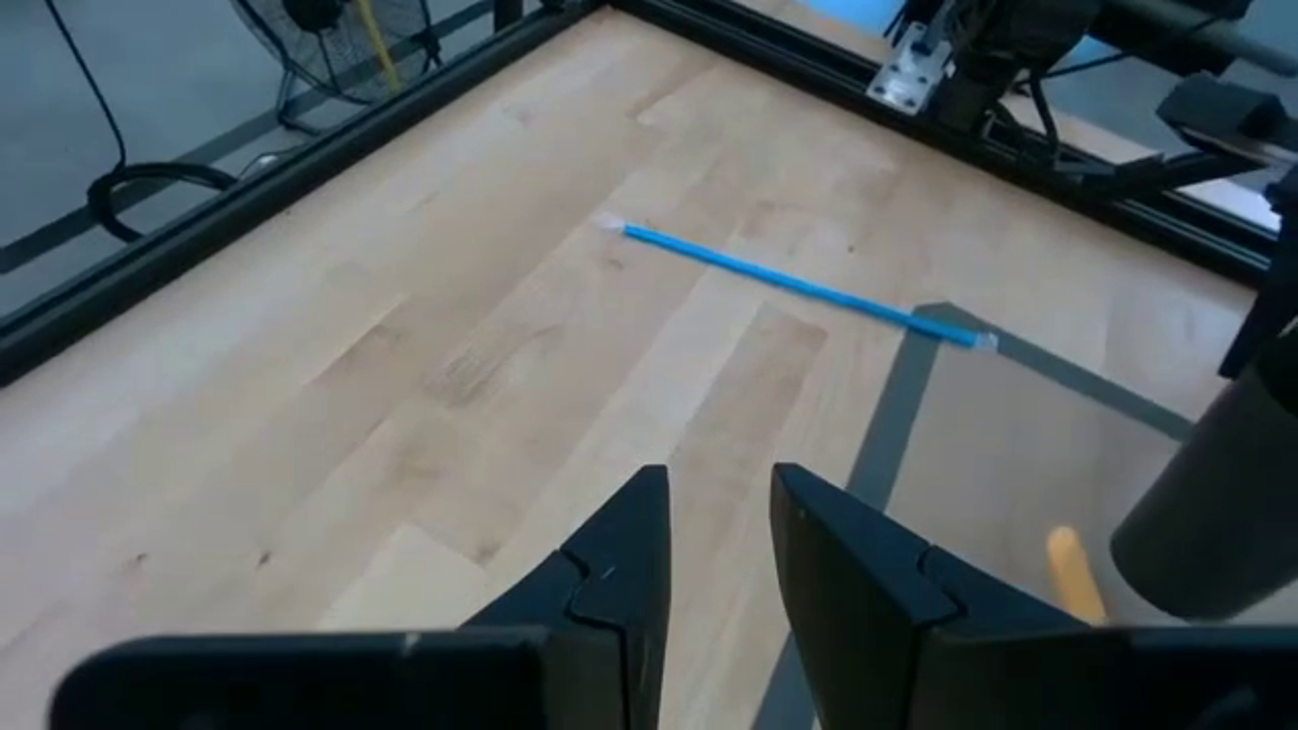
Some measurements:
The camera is 318 mm above the tabletop.
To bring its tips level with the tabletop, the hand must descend 221 mm.
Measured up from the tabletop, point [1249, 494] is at 118 mm.
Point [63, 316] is 16 mm above the tabletop.
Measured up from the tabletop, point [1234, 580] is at 82 mm.
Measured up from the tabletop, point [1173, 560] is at 71 mm.
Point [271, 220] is 0 mm above the tabletop.
